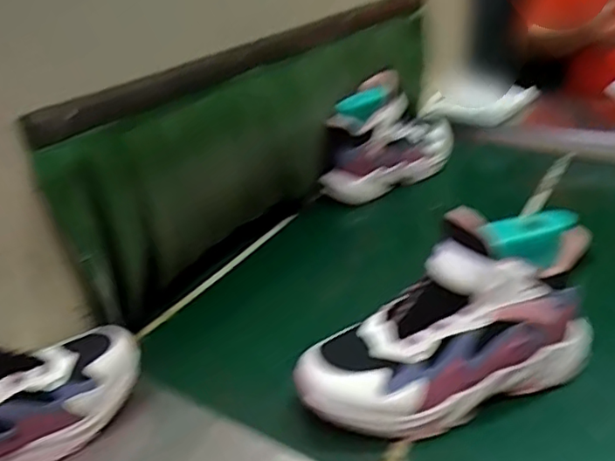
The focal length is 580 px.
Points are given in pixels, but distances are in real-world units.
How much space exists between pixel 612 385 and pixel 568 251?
0.431 ft

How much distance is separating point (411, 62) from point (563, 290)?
622 mm

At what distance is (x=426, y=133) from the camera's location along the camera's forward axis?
94.4 cm

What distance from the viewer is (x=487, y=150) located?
1058 millimetres

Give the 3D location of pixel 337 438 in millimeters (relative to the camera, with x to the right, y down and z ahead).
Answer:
(26, 179, 499)

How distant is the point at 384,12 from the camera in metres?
0.882

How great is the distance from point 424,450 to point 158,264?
1.058 ft

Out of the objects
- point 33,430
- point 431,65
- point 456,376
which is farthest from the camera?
point 431,65

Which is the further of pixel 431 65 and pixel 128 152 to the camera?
pixel 431 65

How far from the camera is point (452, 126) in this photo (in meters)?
1.020

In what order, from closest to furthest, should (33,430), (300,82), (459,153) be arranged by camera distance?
(33,430) → (300,82) → (459,153)

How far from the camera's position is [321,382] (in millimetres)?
491

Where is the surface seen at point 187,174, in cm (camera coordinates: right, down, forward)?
(-12.9, -6.0, 61.8)

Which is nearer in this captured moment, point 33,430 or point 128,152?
point 33,430

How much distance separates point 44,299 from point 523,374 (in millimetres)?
451

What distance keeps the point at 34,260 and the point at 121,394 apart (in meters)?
0.143

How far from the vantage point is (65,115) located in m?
0.490

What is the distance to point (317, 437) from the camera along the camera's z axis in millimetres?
504

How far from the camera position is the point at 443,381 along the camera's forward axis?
482 millimetres

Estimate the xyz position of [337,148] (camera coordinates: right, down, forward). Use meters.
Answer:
(0.043, -0.118, 0.835)

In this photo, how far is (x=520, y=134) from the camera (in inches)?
41.41

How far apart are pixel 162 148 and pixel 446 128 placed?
542 millimetres

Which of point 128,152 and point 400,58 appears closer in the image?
point 128,152
